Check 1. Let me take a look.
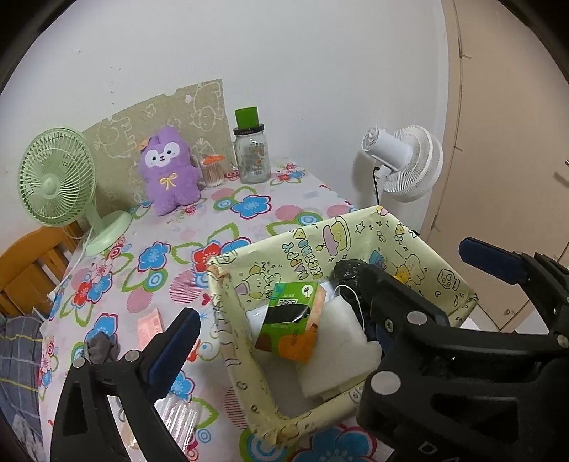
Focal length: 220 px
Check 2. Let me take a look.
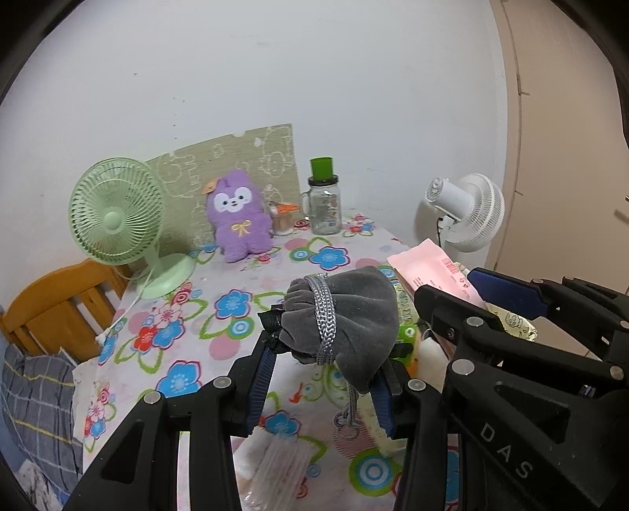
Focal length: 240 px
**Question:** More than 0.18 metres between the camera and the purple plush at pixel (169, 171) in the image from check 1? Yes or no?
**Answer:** Yes.

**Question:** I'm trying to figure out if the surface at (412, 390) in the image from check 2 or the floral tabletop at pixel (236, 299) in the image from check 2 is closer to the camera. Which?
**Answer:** The surface at (412, 390) in the image from check 2 is nearer the lens.

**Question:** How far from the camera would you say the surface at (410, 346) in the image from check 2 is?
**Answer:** Looks like 0.234 metres.

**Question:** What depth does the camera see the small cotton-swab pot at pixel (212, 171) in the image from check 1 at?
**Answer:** 0.517 metres.

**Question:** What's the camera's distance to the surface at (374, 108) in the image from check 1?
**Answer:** The camera is 0.658 metres from the surface at (374, 108) in the image from check 1.

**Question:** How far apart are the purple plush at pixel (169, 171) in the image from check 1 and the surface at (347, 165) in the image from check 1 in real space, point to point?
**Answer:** I'd say 0.630 metres.

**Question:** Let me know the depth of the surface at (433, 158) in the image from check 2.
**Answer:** Roughly 0.751 metres.

